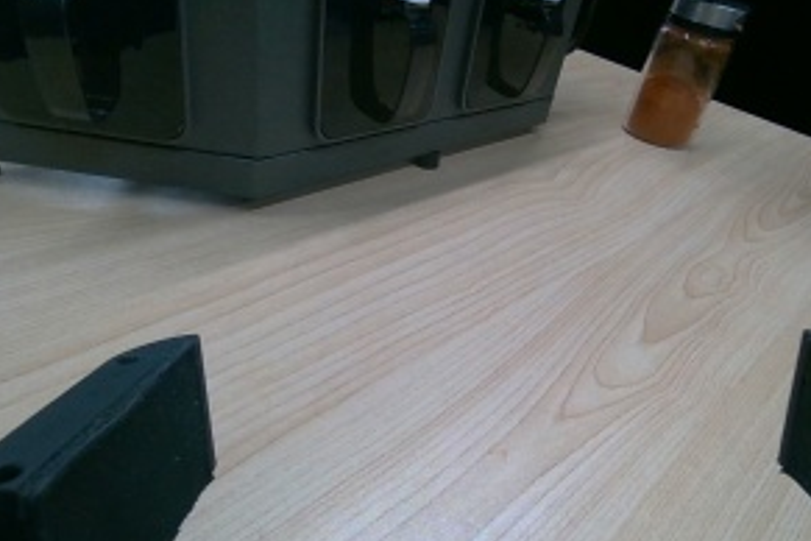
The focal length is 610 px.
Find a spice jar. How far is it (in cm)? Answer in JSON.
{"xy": [681, 68], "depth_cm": 46.5}
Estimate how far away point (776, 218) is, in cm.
42.7
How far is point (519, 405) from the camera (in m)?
0.23
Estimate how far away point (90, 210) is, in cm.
29.2
